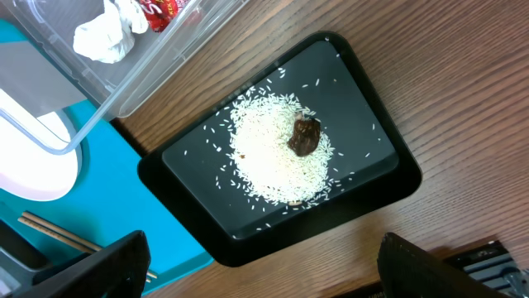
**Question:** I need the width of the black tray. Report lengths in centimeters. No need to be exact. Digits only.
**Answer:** 19

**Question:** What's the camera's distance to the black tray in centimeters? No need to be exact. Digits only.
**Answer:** 37

